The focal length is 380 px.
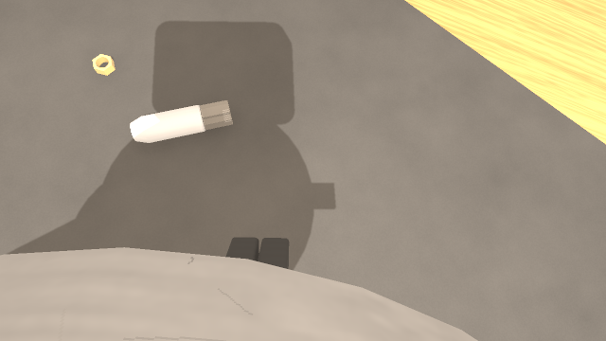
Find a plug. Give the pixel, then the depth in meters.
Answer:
(181, 122), 0.193 meters

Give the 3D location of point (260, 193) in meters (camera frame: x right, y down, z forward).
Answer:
(-0.023, 0.012, 0.200)

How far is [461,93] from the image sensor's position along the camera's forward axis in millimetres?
230

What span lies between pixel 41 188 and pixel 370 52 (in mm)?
198

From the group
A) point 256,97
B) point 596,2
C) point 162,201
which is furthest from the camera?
point 596,2

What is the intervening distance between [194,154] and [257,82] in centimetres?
5.6

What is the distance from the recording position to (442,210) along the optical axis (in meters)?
0.207

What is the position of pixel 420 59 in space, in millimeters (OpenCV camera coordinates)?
(74, -69, 234)

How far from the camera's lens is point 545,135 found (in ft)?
0.744

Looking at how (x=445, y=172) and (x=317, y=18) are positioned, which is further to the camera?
(x=317, y=18)

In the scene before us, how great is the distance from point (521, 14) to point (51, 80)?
0.295 metres

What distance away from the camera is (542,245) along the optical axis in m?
0.207

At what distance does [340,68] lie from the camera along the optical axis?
22.7cm

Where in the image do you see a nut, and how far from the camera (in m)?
(100, 61), 0.211 m

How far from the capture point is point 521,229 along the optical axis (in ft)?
0.683

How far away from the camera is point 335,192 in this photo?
0.670 feet

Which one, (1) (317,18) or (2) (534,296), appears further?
(1) (317,18)

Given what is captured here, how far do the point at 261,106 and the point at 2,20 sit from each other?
157mm

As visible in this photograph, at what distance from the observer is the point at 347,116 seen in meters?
0.218
